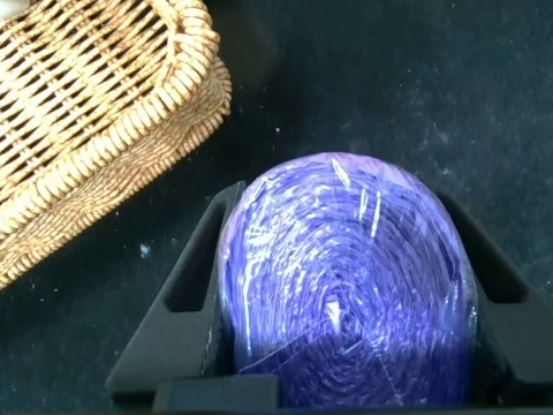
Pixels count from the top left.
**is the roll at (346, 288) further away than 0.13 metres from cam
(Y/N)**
N

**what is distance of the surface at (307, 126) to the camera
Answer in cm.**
Roughly 18.4 centimetres from the viewpoint.

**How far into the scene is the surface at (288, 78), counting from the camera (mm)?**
The camera is 183 millimetres from the surface at (288, 78).

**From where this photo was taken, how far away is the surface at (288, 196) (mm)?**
I'd say 74 millimetres.

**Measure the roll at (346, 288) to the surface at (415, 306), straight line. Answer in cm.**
Close to 1.4 centimetres.

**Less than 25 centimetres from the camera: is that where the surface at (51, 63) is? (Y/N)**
Y

